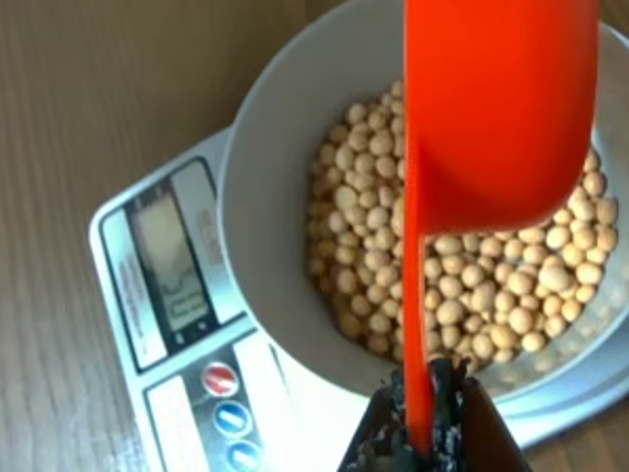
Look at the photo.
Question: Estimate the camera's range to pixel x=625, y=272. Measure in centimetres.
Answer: 16.5

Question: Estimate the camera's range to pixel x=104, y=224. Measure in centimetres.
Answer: 29.1

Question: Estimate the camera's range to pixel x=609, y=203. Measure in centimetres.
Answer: 18.6

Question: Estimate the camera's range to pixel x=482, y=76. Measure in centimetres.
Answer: 10.1

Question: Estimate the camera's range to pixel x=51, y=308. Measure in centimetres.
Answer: 30.9

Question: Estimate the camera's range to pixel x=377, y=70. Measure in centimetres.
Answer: 21.5

